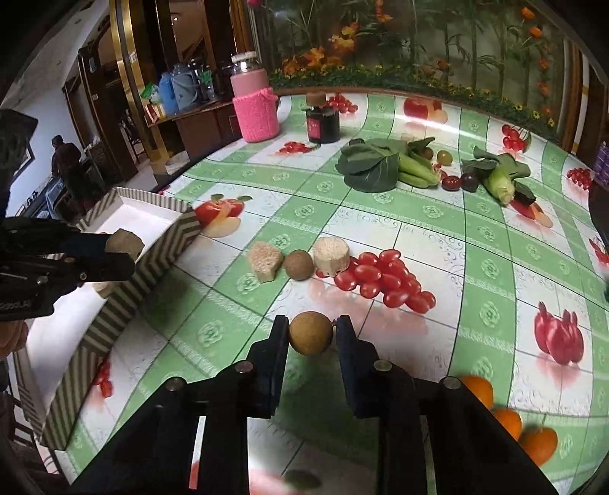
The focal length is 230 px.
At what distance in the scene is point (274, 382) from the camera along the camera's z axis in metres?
0.08

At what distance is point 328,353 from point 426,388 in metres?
0.08

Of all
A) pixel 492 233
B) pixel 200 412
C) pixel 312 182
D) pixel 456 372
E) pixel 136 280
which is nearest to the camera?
pixel 200 412

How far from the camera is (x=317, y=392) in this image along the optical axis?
0.13 m

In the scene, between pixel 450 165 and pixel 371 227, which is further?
pixel 450 165

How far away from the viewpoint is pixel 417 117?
366mm

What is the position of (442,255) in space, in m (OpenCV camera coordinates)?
(0.117, -0.006, 0.186)

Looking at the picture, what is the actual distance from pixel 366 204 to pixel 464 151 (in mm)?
281

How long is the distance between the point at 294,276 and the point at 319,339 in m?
0.08

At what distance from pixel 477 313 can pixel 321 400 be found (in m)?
0.13

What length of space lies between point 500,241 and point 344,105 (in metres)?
0.42

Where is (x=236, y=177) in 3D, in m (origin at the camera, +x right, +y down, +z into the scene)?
(-0.109, -0.124, 0.317)

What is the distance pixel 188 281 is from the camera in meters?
0.20

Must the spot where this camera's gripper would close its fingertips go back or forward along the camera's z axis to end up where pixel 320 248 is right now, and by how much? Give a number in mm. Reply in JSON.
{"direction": "forward", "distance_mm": 52}

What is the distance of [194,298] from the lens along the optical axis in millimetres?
184

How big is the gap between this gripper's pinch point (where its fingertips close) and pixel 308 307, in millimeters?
40

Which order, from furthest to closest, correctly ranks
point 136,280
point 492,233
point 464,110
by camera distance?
1. point 464,110
2. point 492,233
3. point 136,280

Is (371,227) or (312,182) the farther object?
(312,182)

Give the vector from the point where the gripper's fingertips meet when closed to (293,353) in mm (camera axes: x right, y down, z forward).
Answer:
(-13, 24, 18)

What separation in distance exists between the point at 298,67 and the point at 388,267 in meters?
1.31

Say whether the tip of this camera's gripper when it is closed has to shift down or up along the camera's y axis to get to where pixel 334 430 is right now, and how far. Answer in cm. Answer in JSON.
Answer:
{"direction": "down", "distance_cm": 6.2}

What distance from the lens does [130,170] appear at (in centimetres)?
263.5

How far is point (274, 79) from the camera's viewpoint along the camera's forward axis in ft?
3.44

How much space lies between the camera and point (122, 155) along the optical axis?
7.859 ft

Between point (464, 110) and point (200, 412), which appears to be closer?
point (200, 412)

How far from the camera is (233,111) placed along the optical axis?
115.9 cm

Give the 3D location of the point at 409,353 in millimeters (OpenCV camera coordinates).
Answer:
(65, 60, 137)
